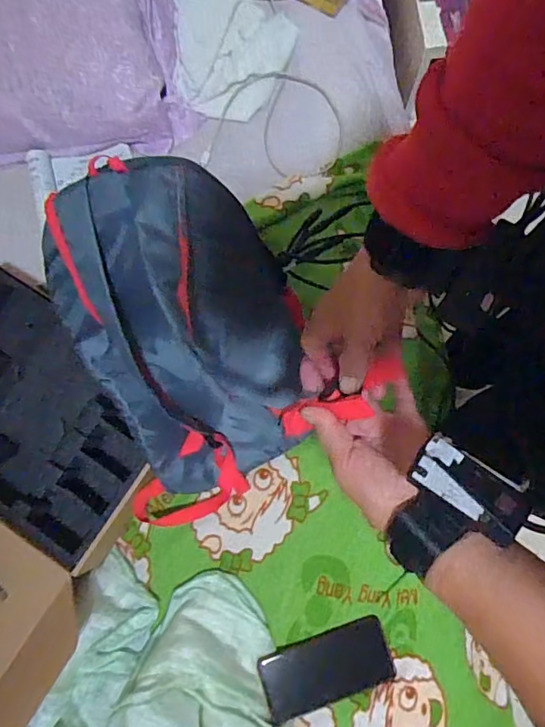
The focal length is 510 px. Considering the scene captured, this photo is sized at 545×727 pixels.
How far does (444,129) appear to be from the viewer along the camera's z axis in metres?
0.274

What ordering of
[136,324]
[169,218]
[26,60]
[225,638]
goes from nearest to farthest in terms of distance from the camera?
[169,218] → [136,324] → [225,638] → [26,60]

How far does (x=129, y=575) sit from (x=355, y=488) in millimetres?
425

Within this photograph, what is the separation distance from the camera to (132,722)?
550 mm

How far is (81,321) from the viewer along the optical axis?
53.1cm

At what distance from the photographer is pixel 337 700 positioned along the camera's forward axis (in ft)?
2.045

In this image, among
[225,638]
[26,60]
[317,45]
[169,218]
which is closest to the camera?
[169,218]

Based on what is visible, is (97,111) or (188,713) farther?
(97,111)

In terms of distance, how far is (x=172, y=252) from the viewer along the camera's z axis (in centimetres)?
42.8

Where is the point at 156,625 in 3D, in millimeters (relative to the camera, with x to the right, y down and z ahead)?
(-145, 326, 630)

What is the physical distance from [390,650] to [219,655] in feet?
0.709

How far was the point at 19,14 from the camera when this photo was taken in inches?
27.93

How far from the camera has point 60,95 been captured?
0.726 meters

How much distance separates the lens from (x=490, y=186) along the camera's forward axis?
28.0cm

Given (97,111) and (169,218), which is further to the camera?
(97,111)

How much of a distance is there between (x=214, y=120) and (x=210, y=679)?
0.770m

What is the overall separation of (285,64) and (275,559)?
72.5cm

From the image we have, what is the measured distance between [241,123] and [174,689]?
2.546ft

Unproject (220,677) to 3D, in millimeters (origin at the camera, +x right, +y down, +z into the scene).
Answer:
(-62, 373, 600)

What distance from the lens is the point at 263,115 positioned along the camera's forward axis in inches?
30.68

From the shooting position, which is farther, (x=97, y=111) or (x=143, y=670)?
(x=97, y=111)

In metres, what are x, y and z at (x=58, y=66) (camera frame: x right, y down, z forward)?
(-0.303, -0.421, 0.715)

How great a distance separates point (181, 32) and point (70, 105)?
0.204m
